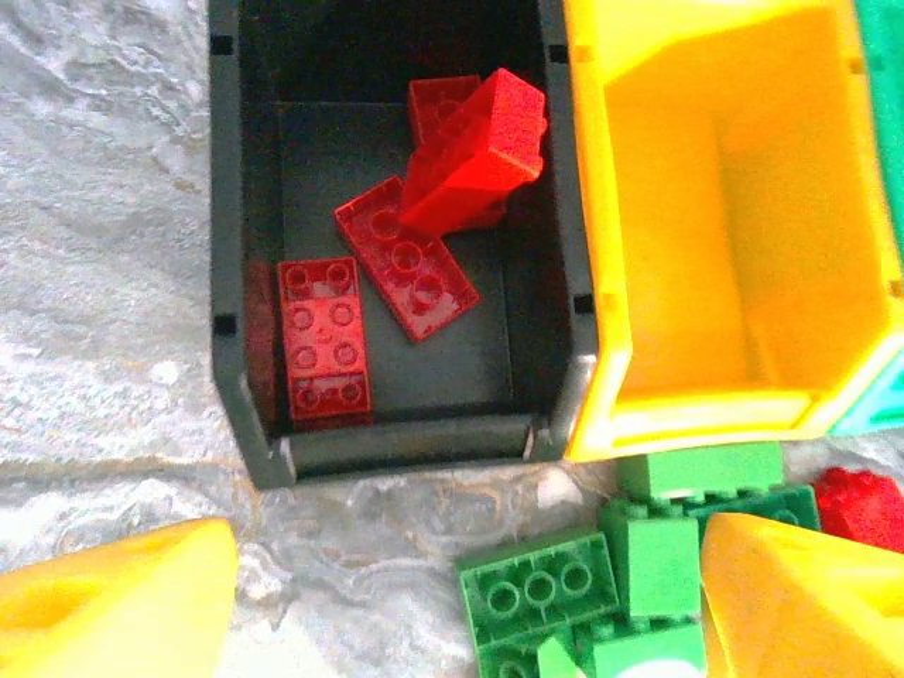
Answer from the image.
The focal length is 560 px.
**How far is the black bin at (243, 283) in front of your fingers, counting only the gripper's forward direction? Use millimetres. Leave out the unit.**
89

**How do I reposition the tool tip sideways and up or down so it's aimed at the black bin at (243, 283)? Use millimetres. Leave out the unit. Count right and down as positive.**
-67, -15

